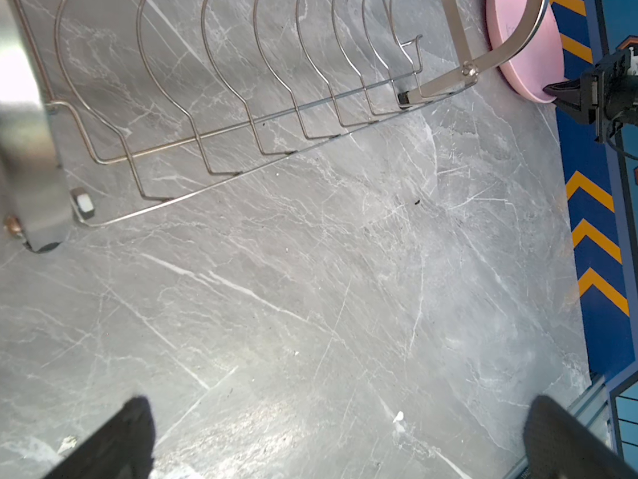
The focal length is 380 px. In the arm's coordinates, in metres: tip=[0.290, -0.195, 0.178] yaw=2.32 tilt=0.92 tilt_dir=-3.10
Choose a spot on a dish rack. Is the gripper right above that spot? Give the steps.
Dish rack: at (244, 81)
Going straight down, the gripper lands at: (147, 340)
Gap right in the picture ≈ 0.049 m
Gap up in the picture ≈ 0.160 m
Picture right, in the arm's axes = (cos(yaw), sin(yaw)) = (cos(2.32), sin(2.32)) = (-0.681, 0.732)
Picture up, in the arm's axes = (-sin(yaw), cos(yaw)) = (-0.732, -0.681)
Move = gap right × picture right + gap up × picture up = 0.049 × (-0.681, 0.732) + 0.160 × (-0.732, -0.681) = (-0.150, -0.073) m
Target = tip + move = (0.290, -0.195) + (-0.150, -0.073) = (0.140, -0.268) m
Length of the move = √((-0.150)² + (-0.073)²) = 0.167 m
Lined up (within 0.02 m)? 0.167 ≥ 0.02, so no
